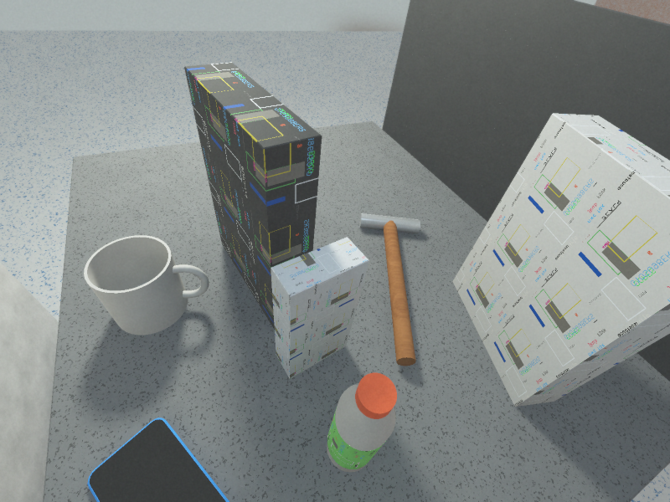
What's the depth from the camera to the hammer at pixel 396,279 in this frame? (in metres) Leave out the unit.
0.492
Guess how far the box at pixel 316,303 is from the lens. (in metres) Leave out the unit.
0.304
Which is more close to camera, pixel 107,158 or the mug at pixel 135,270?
mug at pixel 135,270
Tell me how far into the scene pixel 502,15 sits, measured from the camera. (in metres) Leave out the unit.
0.575
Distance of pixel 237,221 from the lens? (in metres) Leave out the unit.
0.393
